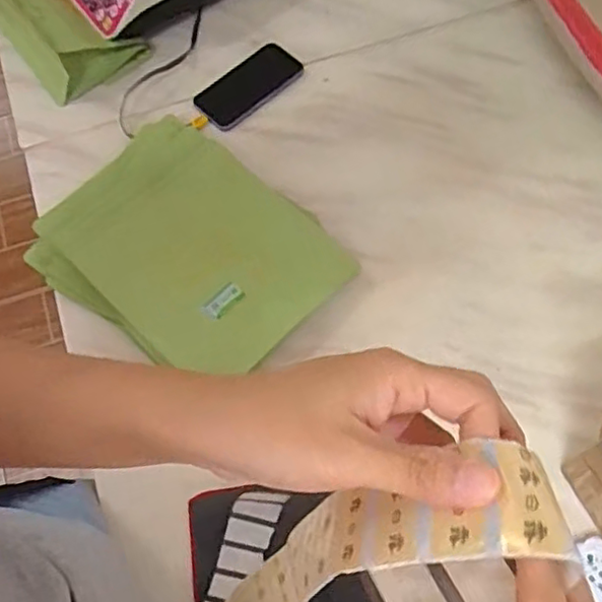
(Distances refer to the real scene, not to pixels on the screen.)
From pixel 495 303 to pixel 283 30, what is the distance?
1.565 ft

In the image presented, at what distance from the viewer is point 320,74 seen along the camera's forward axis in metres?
0.87

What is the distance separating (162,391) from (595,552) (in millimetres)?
506

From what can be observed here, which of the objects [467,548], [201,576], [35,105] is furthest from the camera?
[35,105]

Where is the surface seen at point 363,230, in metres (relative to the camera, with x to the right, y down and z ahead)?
(0.073, -0.079, 0.751)

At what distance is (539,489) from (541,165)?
25.56 inches

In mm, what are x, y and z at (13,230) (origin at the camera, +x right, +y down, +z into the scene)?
(-673, -160, 1518)

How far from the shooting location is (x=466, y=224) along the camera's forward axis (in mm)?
760

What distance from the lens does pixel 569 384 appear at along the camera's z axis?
672 mm

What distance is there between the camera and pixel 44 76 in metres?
0.88

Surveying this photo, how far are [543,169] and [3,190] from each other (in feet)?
4.24

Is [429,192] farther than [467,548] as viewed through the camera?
Yes

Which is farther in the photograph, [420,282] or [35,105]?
[35,105]

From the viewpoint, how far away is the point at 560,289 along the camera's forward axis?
722mm

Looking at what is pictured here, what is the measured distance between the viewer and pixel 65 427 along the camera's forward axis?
28.1 centimetres

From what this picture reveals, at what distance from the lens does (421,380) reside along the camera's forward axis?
0.812 feet

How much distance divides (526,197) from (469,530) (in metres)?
0.63

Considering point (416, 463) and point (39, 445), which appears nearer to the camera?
point (416, 463)

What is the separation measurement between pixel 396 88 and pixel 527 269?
1.010 feet

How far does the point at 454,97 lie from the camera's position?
2.818 feet

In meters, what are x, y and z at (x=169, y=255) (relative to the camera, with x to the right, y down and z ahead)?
(-0.142, -0.048, 0.698)

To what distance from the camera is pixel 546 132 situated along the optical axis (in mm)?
814

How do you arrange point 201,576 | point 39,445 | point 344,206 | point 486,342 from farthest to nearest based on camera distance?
point 344,206 → point 486,342 → point 201,576 → point 39,445
